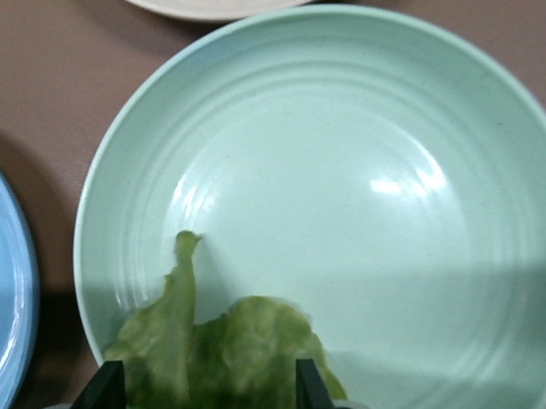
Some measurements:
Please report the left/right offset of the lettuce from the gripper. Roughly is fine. 1 mm right
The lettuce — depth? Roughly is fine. approx. 155 mm
